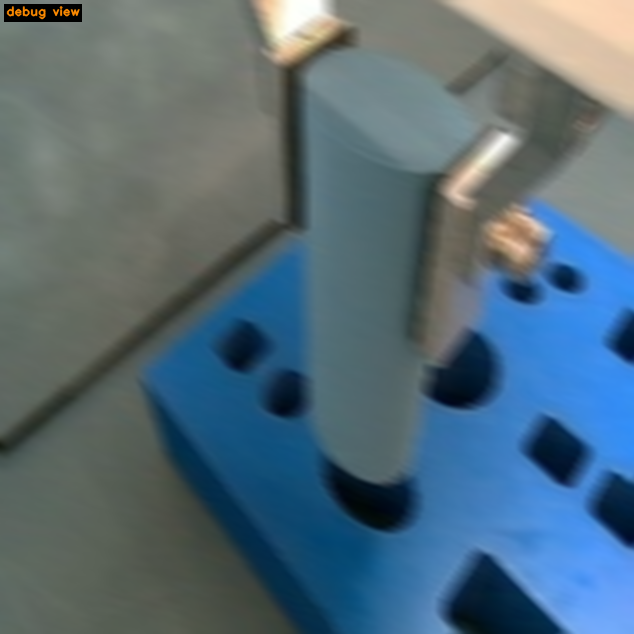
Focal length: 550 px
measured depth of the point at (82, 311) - 33 centimeters
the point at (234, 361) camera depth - 29 centimeters
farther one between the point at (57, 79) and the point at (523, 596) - the point at (57, 79)
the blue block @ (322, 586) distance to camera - 20 centimeters
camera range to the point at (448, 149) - 12 centimeters
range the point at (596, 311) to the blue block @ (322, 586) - 18 centimeters
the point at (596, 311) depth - 28 centimeters
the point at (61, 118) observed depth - 33 centimeters
